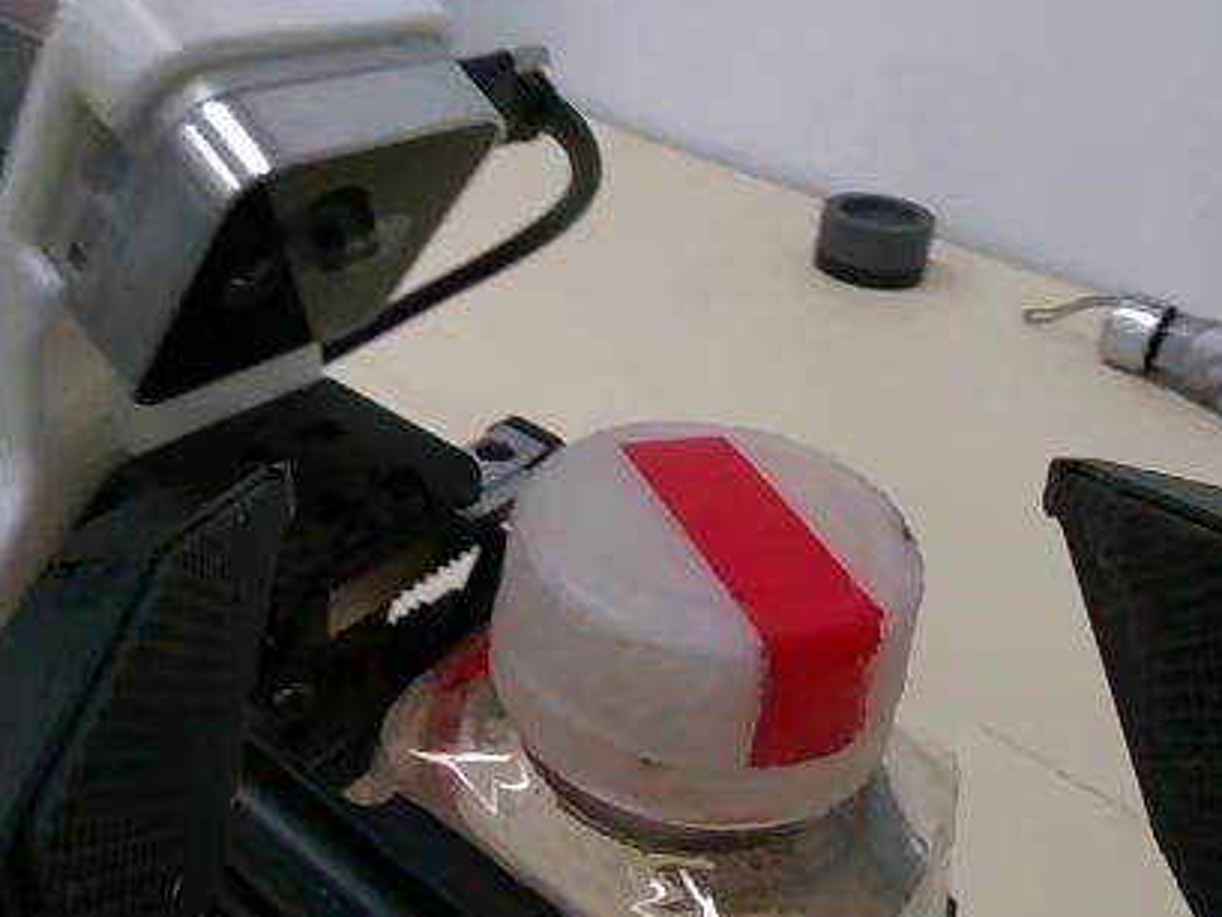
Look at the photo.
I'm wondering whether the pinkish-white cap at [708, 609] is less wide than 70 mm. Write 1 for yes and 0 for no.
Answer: 1
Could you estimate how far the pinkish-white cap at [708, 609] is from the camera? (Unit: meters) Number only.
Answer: 0.096
